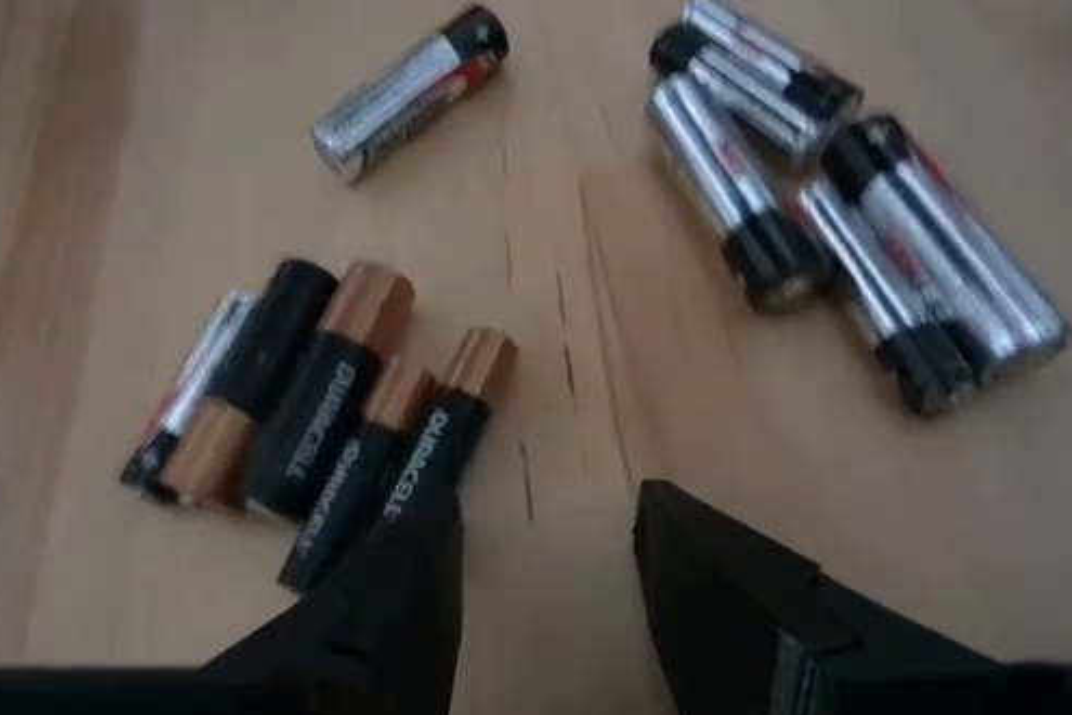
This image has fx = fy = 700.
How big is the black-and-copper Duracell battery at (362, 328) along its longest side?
close to 48 mm
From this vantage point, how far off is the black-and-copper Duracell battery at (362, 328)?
The black-and-copper Duracell battery at (362, 328) sits about 124 mm away.
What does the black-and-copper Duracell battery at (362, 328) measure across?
13 mm, roughly.
